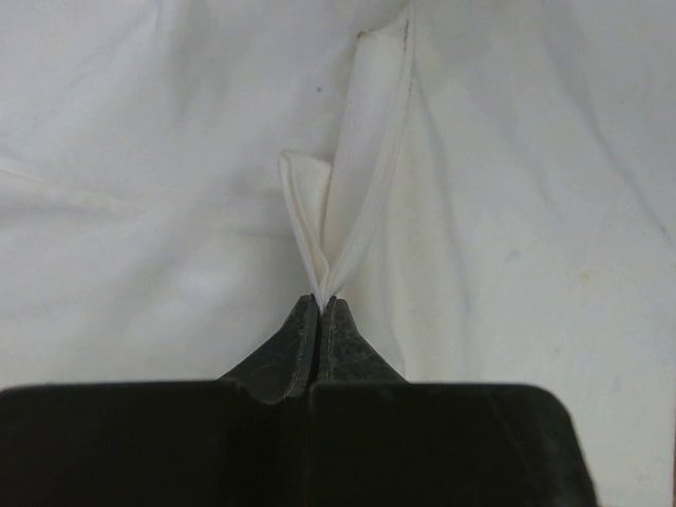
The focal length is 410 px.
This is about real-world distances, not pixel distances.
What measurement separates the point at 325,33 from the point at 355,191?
0.084m

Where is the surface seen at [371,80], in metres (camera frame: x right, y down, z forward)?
(0.012, -0.073, 0.168)

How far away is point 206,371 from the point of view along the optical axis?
7.09 inches

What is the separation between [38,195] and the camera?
17.3cm

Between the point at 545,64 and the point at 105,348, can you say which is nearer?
the point at 105,348

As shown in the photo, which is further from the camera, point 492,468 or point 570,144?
point 570,144

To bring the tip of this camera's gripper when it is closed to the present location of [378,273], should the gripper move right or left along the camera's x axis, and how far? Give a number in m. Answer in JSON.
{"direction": "right", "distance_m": 0.023}

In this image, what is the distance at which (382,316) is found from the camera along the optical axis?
0.614 ft

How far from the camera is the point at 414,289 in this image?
0.191 metres

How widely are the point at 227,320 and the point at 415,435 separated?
0.524 ft

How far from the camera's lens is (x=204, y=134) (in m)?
0.183

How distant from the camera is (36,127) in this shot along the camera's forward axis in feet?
0.570

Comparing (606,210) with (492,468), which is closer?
(492,468)

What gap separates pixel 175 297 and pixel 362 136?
0.104 m

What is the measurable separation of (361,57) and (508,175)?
94 mm

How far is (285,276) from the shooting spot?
7.05 inches

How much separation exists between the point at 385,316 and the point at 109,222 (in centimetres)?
12.4

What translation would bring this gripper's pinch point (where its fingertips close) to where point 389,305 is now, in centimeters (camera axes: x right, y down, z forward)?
(2.8, 0.5, 3.9)

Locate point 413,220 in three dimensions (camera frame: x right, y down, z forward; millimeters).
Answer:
(33, -18, 191)

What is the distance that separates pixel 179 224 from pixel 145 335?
0.165ft

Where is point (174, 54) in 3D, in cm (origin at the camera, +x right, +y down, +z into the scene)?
(-7.5, -9.2, 18.5)

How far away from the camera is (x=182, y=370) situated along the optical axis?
0.179 meters

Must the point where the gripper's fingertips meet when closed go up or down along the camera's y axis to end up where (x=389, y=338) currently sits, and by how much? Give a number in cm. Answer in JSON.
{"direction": "down", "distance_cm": 2.0}

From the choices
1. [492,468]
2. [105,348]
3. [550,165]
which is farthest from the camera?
[550,165]

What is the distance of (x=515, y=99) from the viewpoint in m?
0.212

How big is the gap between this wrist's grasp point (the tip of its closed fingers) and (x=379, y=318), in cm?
4.5

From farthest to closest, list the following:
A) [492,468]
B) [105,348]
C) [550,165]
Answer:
[550,165] → [105,348] → [492,468]
